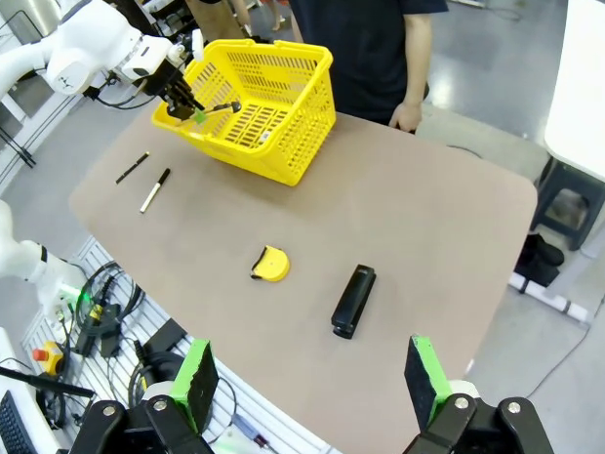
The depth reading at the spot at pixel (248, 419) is 0.65m.
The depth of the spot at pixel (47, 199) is 2.68m.
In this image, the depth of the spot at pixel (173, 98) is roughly 0.59m.
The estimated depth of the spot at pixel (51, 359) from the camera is 0.78m.
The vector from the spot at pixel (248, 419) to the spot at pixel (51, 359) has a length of 0.62m.
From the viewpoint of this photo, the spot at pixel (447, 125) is 1.89m away.
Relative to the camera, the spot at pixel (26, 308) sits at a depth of 2.05m.
